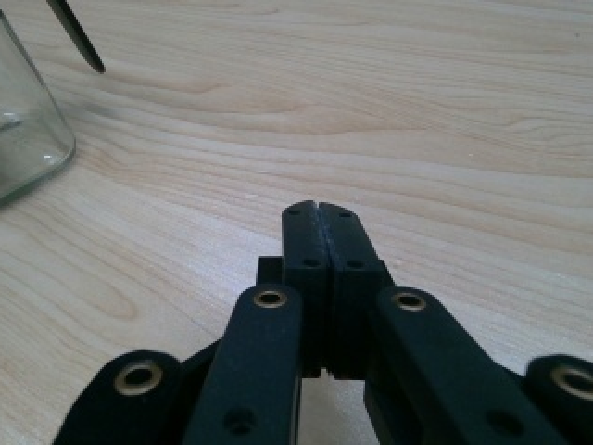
depth gap the spot at 267,86 vs the spot at 410,345 ... 16.4 cm.
the spot at 556,310 distance from viewpoint ... 13.4 cm.
the spot at 584,314 camera range ... 13.3 cm.
depth order the spot at 477,317 vs the spot at 201,82 - farther ... The spot at 201,82.
